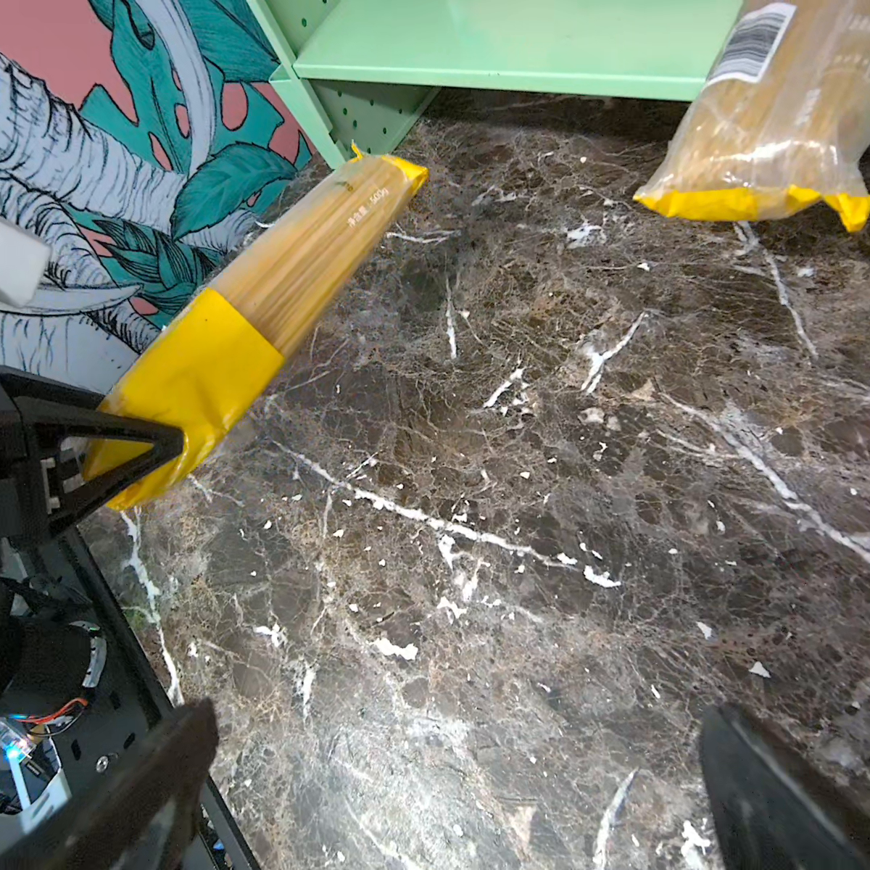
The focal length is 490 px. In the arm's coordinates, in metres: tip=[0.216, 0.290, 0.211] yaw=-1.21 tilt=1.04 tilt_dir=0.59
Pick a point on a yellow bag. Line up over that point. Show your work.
Yellow bag: pixel (782, 119)
Going straight down, the gripper lands at: (586, 743)
Offset right in the image ≈ 0.116 m
Offset up in the image ≈ 0.176 m
Image right, in the arm's axes = (cos(yaw), sin(yaw)) = (cos(-1.21), sin(-1.21)) = (0.353, -0.936)
Image up, in the arm's axes = (-sin(yaw), cos(yaw)) = (0.936, 0.353)
Move = offset right * image right + offset up * image up = 0.116 * (0.353, -0.936) + 0.176 * (0.936, 0.353) = (0.206, -0.046) m
New position = tip + move = (0.216, 0.290) + (0.206, -0.046) = (0.422, 0.244) m
Length of the move = sqrt(0.206^2 + (-0.046)^2) = 0.211 m
Lined up to begin with (within 0.02 m)? 0.211 >= 0.02, so no
